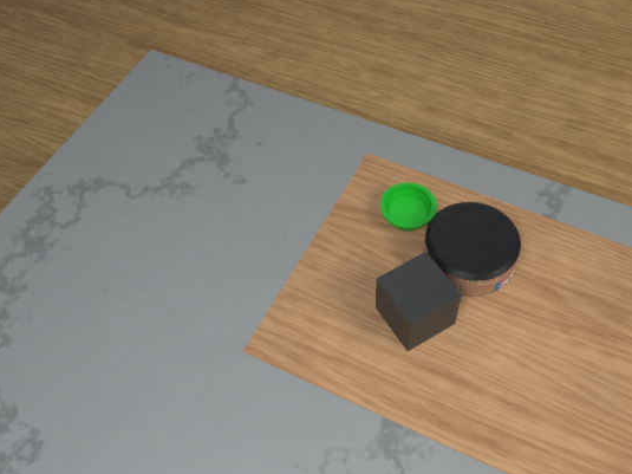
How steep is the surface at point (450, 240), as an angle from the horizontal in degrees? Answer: 0 deg
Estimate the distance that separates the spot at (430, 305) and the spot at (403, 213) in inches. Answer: 5.4 inches
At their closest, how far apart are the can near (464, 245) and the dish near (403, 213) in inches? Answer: 0.2 inches
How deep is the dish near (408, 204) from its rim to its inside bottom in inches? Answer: 0.5 inches
